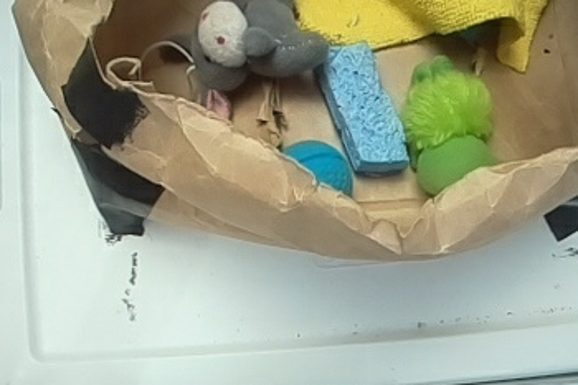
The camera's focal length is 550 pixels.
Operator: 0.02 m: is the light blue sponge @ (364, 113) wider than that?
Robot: Yes.
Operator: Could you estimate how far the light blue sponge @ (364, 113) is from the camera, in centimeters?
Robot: 26.8 cm.
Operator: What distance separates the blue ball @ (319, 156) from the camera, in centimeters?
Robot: 25.8 cm.
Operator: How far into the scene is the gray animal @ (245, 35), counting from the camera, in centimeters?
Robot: 25.0 cm.
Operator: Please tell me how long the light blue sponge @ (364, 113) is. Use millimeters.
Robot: 69 mm.
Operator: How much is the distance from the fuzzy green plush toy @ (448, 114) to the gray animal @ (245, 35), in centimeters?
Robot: 10.2 cm.
